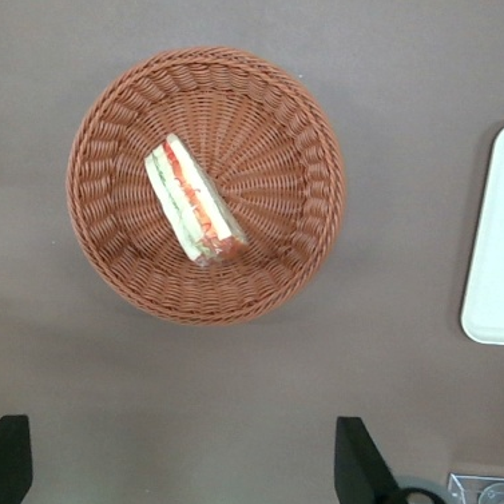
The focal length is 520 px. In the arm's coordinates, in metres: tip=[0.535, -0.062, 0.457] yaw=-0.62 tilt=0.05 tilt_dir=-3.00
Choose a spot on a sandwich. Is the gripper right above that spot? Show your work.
Sandwich: at (191, 202)
Where the gripper would land: (223, 243)
Gap right in the image ≈ -0.032 m
Gap up in the image ≈ 0.036 m
Image right, in the arm's axes = (cos(yaw), sin(yaw)) = (cos(-0.62), sin(-0.62)) = (0.814, -0.581)
Image up, in the arm's axes = (-sin(yaw), cos(yaw)) = (0.581, 0.814)
Move = gap right × image right + gap up × image up = -0.032 × (0.814, -0.581) + 0.036 × (0.581, 0.814) = (-0.005, 0.048) m
New position = tip + move = (0.535, -0.062) + (-0.005, 0.048) = (0.530, -0.014) m
Distance to move = √((-0.005)² + 0.048²) = 0.048 m
Lined up (within 0.02 m)? 0.048 ≥ 0.02, so no
